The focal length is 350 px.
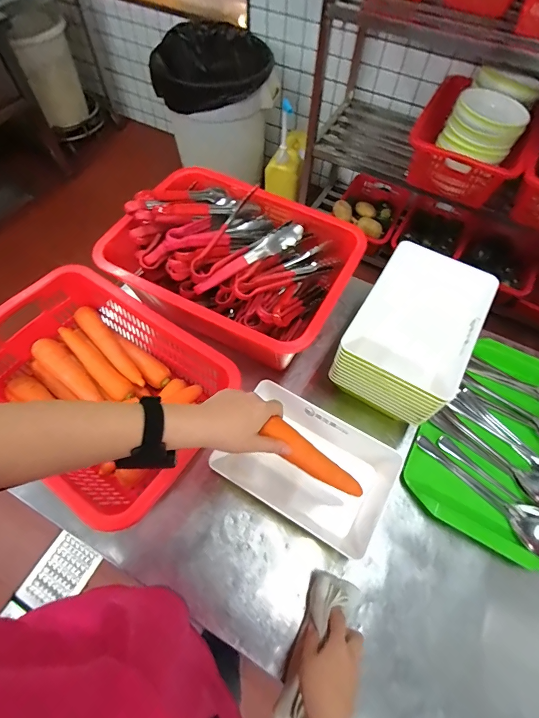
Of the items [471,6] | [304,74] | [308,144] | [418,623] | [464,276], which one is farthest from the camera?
[304,74]

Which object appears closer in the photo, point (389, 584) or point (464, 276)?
point (389, 584)

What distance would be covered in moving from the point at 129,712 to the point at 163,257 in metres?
0.667

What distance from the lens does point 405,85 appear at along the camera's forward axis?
1.556 meters

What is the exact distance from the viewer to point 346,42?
1.511m

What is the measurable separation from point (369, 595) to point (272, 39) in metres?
2.205

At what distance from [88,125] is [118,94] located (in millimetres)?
325

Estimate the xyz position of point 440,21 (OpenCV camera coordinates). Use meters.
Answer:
(0.585, -1.158, 1.201)

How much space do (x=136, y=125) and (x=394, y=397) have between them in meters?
2.446

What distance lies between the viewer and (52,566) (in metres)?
1.227

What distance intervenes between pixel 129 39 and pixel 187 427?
8.625ft

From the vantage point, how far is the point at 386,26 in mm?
1269

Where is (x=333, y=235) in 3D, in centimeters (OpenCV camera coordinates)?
(13.2, -25.5, 72.6)

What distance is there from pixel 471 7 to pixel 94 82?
211.0 centimetres

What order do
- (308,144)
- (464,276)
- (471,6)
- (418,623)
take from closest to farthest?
(418,623), (464,276), (471,6), (308,144)

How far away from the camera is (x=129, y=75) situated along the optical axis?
2184 millimetres

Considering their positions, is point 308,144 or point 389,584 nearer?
point 389,584

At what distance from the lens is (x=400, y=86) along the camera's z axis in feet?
5.144

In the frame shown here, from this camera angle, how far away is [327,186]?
6.437 feet

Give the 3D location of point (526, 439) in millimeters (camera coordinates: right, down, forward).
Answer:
(515, 162, 703)

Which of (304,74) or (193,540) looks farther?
(304,74)

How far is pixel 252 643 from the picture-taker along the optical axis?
0.548 metres

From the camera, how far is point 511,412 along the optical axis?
0.723 meters
